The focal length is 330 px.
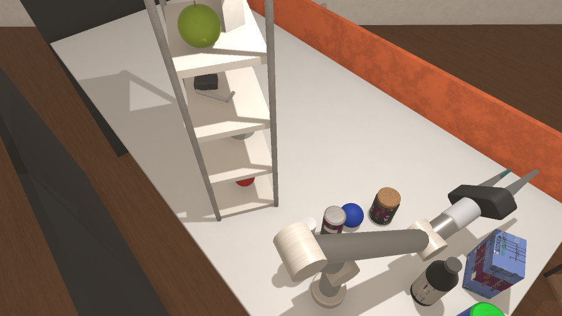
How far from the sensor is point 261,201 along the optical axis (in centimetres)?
95.4

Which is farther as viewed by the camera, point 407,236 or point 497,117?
point 497,117

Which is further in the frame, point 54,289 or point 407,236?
point 54,289

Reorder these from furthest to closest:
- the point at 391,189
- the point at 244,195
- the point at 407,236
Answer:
the point at 244,195, the point at 391,189, the point at 407,236

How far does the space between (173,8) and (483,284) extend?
2.979ft

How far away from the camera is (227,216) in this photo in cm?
93.8

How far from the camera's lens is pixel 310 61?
1396 millimetres

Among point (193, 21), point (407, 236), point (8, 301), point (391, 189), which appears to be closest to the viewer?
point (193, 21)

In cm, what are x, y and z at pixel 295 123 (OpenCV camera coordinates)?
(5.2, -12.0, 116.8)

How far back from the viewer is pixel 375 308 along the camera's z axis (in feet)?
2.581

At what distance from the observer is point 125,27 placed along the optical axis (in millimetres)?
1569

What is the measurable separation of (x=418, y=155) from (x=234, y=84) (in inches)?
25.57

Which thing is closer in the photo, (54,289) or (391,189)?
(391,189)

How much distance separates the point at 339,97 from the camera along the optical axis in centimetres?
125.2

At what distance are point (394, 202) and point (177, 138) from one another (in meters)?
0.724

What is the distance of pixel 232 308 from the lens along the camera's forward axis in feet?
5.095

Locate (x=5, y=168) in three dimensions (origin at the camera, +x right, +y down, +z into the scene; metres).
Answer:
(-1.719, 0.065, 2.077)

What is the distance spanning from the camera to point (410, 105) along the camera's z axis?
1202mm

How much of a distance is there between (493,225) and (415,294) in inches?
13.12

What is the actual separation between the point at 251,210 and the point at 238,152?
0.192 m

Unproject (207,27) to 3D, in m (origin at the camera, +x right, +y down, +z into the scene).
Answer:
(-0.119, -0.211, 0.539)

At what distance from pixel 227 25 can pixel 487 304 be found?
76.0 cm

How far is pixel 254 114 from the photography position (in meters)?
0.712
